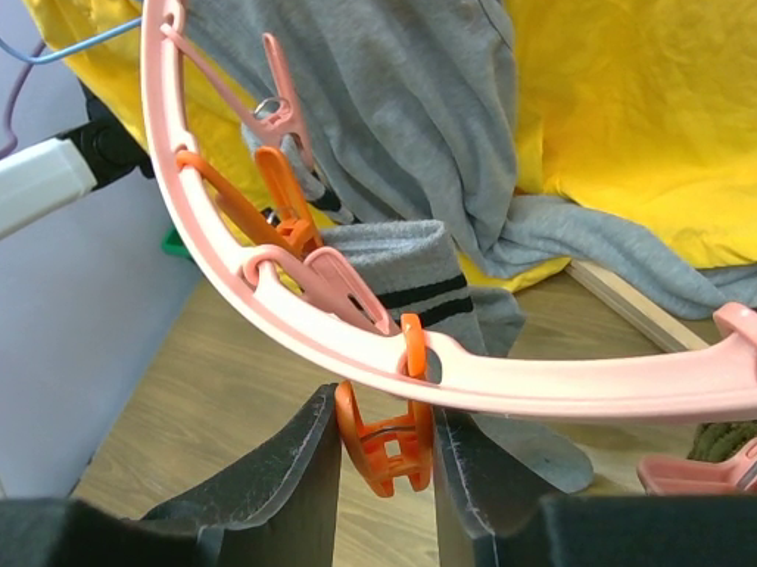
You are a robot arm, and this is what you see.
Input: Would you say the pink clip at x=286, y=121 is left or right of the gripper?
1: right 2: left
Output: 2
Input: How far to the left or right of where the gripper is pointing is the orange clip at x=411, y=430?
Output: right: 6 millimeters
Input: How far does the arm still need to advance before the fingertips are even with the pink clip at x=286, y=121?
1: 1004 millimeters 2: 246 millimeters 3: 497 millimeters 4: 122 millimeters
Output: 4
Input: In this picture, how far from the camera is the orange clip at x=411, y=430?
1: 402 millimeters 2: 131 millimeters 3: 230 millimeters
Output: 2
